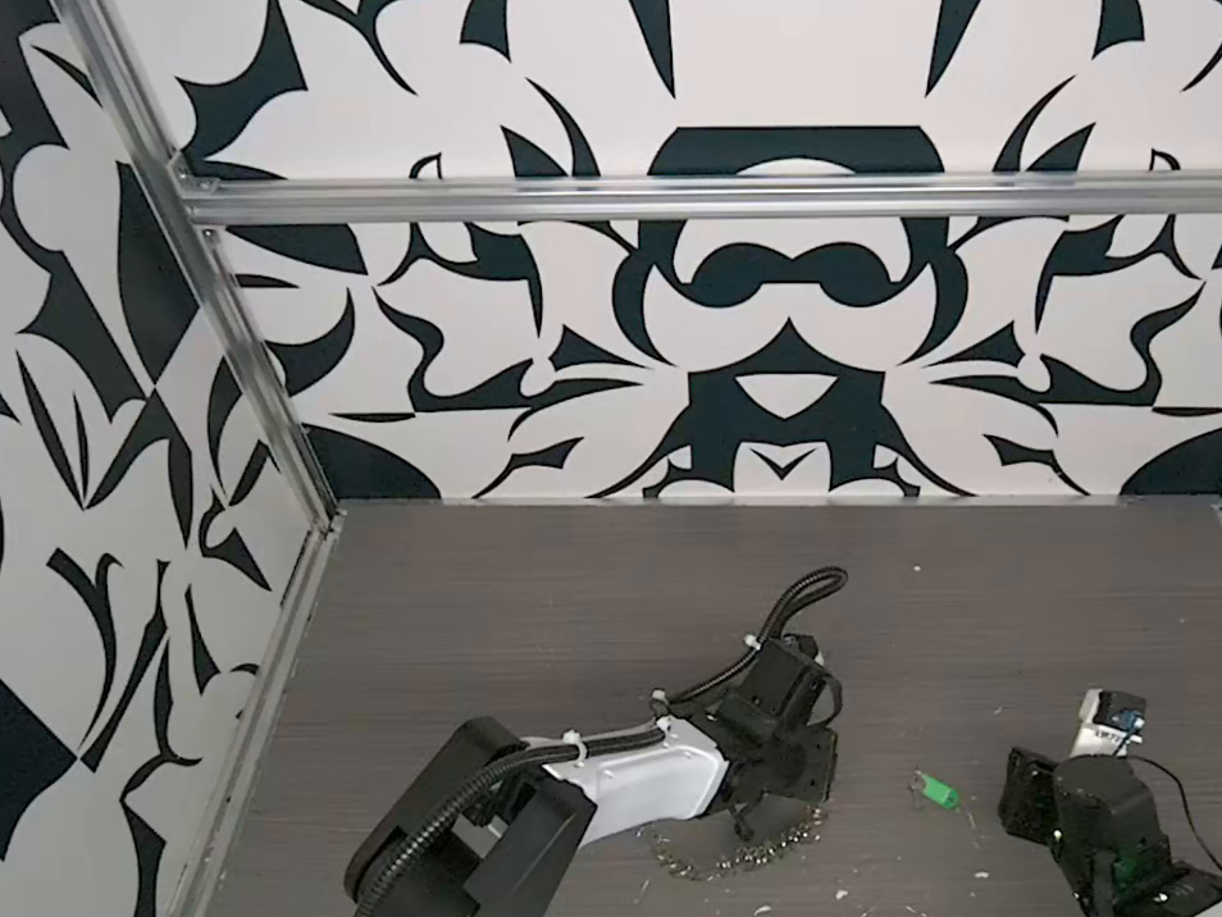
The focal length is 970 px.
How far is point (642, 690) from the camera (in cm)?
76.5
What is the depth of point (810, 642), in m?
0.900
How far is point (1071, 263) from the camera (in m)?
1.036
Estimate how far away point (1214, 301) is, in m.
1.077
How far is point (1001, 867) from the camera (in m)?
0.931
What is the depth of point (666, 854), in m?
0.932
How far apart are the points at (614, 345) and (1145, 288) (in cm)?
59.5
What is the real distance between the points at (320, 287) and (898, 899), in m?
0.872
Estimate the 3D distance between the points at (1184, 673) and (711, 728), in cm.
67.9
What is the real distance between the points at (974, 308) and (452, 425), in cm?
63.6
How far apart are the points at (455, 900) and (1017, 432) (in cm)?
94.5
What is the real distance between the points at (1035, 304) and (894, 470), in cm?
27.1
